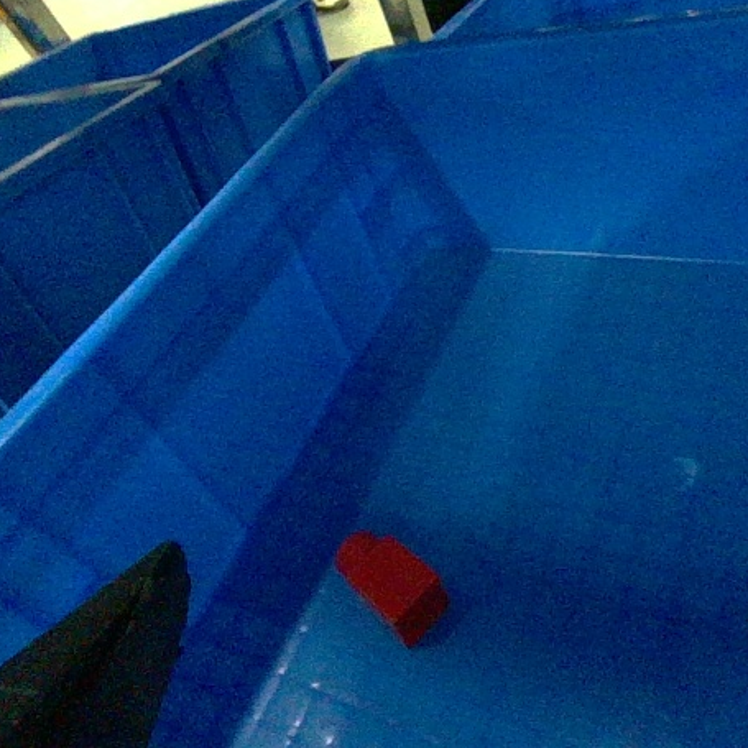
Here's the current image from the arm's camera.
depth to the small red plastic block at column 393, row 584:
33.1 centimeters
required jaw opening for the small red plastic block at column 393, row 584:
3.3 centimeters
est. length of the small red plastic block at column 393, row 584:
6.4 centimeters
